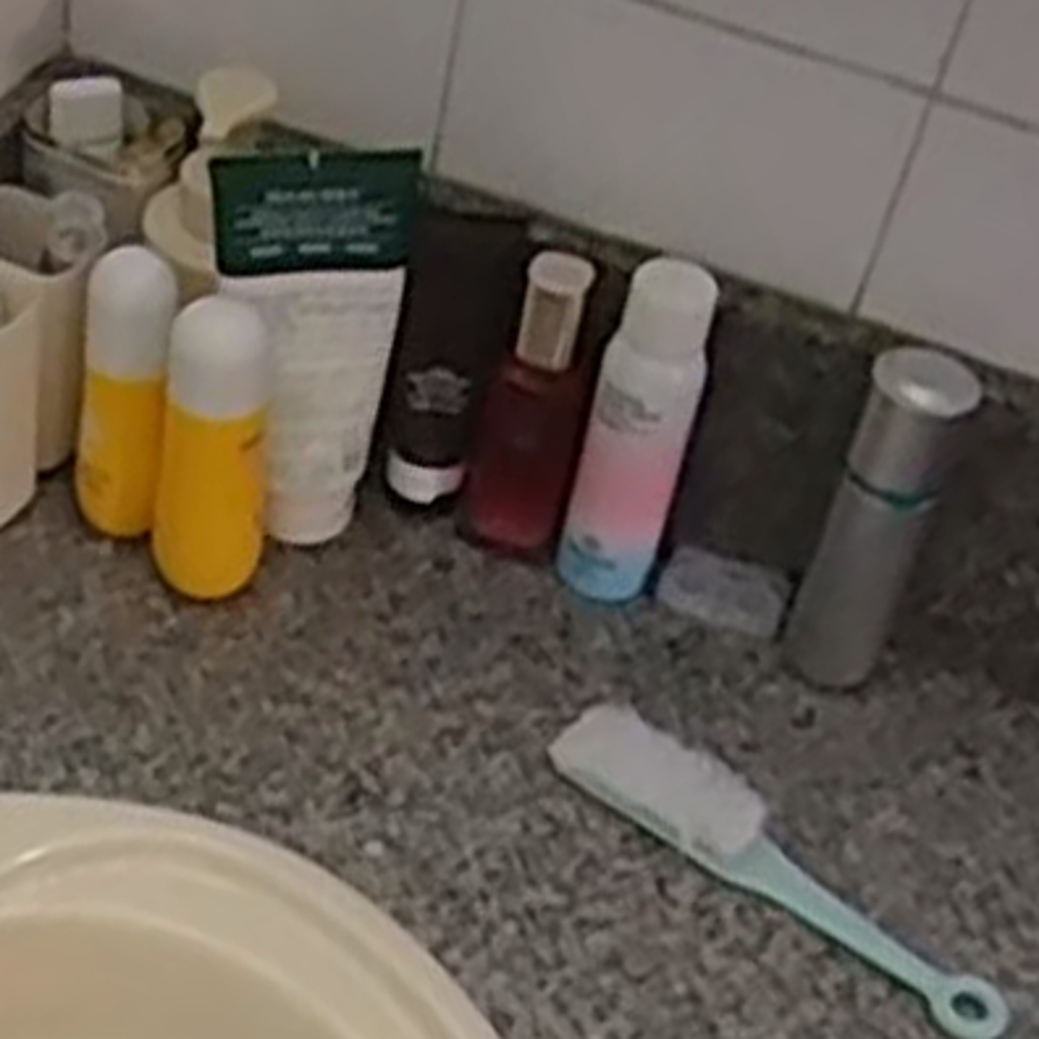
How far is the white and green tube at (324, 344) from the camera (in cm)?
89.9
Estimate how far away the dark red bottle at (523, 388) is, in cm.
90.6
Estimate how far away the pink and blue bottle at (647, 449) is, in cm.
89.1
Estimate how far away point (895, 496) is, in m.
0.845
